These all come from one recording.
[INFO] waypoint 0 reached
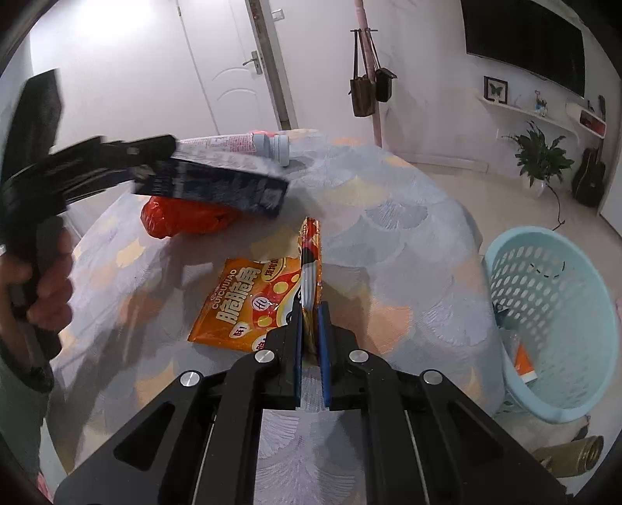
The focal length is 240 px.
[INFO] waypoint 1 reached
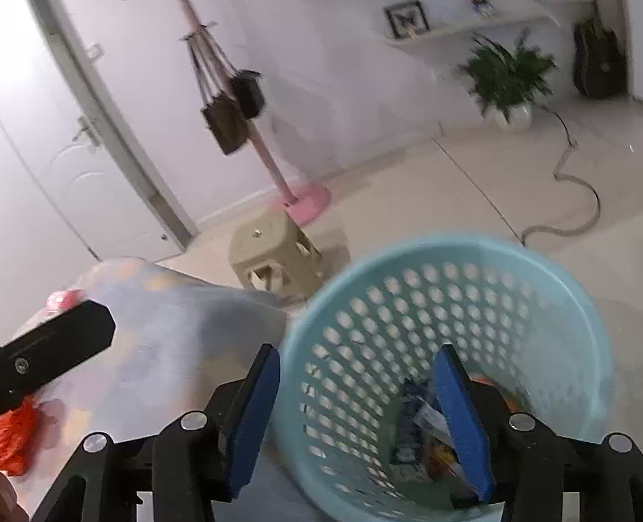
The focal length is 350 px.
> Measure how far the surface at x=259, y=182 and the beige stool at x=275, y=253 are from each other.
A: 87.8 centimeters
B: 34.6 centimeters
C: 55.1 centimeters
A
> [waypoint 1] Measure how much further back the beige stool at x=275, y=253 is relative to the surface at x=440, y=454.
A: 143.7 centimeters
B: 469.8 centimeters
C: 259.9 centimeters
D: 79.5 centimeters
D
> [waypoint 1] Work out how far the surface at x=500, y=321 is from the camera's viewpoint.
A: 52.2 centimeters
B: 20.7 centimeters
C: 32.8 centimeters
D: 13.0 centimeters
C
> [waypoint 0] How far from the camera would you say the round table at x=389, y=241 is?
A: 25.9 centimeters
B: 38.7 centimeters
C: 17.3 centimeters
C
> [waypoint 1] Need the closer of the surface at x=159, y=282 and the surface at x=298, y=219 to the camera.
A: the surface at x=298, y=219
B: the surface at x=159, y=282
B
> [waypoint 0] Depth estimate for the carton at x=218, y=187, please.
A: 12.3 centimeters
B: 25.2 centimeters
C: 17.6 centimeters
C
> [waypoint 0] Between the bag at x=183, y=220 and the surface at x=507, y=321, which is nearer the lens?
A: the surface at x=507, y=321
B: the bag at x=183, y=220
B
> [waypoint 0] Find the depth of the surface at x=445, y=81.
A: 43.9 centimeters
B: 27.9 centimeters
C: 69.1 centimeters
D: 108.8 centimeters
D
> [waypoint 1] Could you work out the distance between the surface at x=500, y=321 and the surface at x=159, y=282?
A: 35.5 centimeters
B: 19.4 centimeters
A
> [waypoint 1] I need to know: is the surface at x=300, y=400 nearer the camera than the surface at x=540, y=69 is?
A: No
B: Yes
B
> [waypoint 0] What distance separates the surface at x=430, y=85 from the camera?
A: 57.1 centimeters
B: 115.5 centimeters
B
